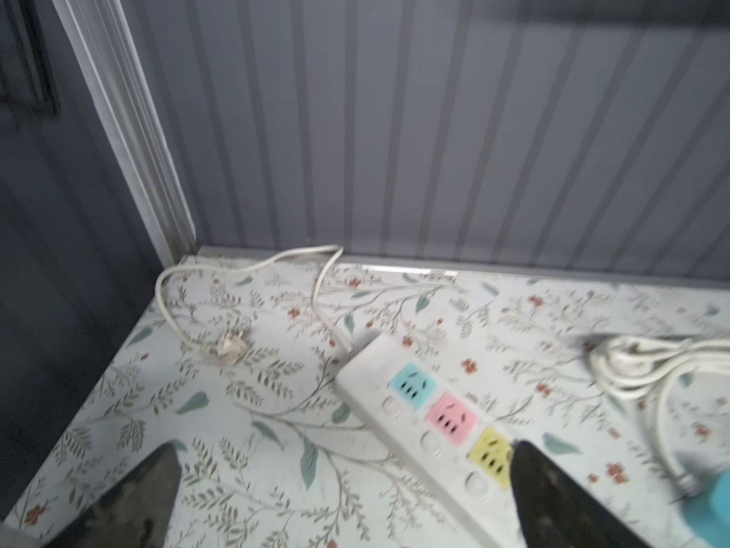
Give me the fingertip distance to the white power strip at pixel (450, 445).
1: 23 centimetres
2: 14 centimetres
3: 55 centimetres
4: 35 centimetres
1
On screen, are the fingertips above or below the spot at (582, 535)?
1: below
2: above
2
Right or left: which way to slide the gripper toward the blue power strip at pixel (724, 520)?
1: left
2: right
2
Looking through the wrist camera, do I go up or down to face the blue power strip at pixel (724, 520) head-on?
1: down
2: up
1
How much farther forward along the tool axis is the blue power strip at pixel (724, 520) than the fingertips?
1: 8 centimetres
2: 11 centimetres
1
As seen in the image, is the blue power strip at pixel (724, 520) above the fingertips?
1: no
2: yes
1
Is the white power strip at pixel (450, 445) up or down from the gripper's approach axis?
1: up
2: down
2
